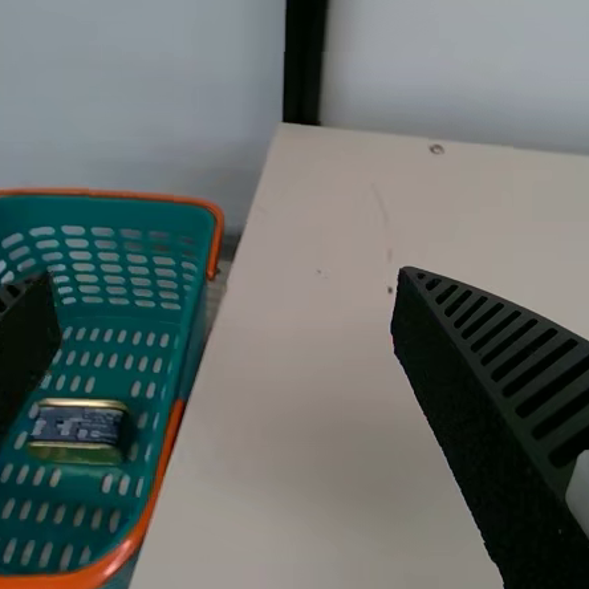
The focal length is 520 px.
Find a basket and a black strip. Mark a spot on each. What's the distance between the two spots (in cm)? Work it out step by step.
Basket: pixel (41, 531), depth ≈ 49.4 cm
Black strip: pixel (307, 0), depth ≈ 47.1 cm
Gap in the image plane ≈ 55.9 cm
Depth gap = 49.4 - 47.1 = 2.3 cm
Total distance = √(gap in the image plane² + depth gap²) = √(55.9² + 2.3²) = 55.9 cm
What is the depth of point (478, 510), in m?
0.088
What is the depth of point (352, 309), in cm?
39.4
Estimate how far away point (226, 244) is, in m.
0.740
